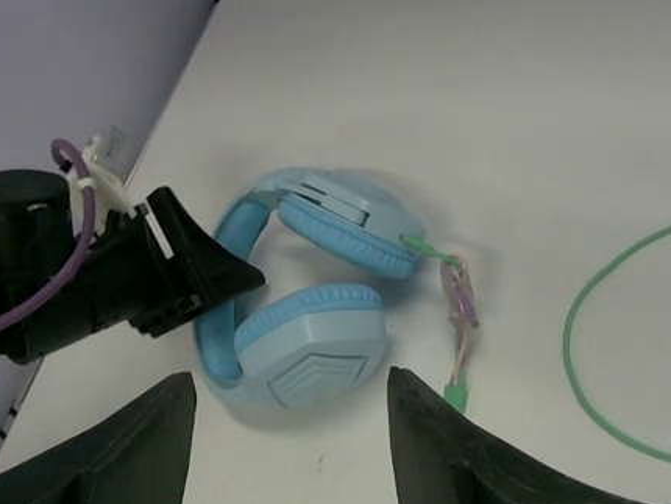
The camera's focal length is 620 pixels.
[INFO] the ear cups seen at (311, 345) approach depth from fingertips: 138 millimeters
